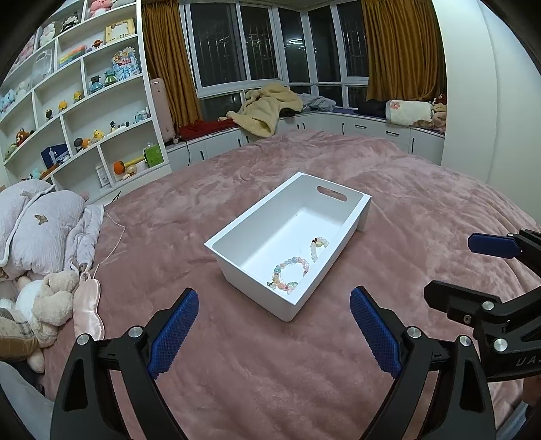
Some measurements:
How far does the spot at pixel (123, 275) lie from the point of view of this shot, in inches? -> Around 15.5 inches.
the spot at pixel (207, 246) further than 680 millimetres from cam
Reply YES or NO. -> NO
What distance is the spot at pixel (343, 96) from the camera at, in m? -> About 2.261 metres from the camera.
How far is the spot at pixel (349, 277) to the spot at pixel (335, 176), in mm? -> Just about 376 millimetres.
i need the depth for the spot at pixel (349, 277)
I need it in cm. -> Approximately 37.3 centimetres.
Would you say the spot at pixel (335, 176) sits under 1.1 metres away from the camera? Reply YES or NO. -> YES
